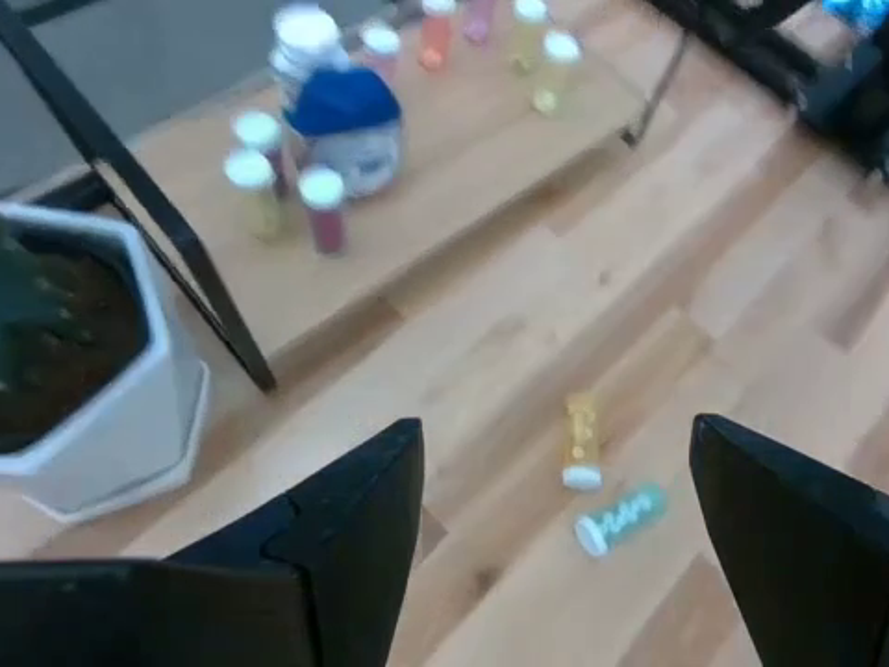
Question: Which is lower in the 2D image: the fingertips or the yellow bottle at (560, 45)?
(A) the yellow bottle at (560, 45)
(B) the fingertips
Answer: B

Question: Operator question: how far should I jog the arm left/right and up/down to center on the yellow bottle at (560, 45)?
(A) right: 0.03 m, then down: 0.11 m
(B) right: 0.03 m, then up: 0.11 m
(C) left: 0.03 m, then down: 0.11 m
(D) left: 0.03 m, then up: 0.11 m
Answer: B

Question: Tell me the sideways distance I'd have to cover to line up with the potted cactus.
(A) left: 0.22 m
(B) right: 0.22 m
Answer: A

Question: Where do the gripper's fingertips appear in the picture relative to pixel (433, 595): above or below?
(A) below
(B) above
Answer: B

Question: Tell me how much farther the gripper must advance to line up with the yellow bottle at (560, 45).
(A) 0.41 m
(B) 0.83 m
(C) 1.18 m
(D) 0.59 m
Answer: A

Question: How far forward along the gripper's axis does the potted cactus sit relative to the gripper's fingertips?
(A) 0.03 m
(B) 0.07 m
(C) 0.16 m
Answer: C

